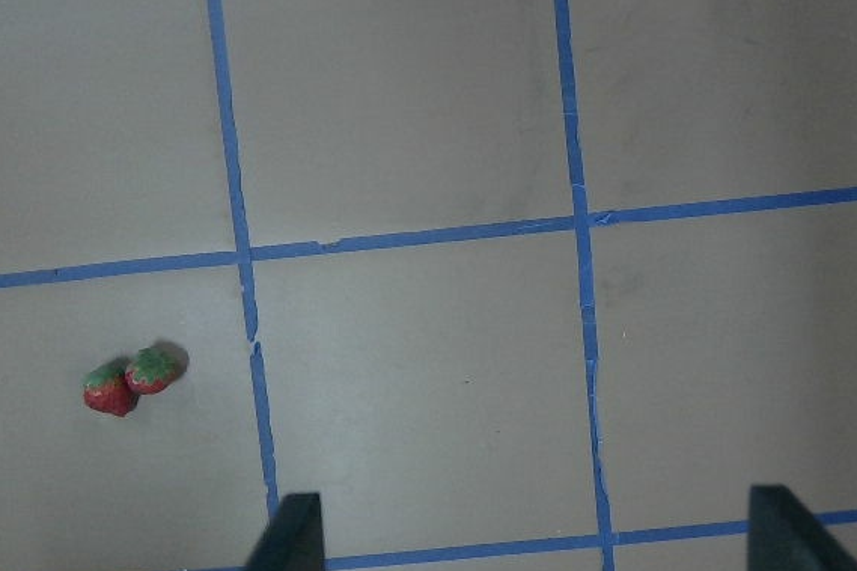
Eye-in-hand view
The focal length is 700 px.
Input: How far is the small red strawberry at column 109, row 395 from me, looking through this camera? Give it in inches.
Output: 19.2 in
Input: What's the minimum gripper opening that fits around the small red strawberry at column 109, row 395? Give it in inches.
Output: 1.2 in
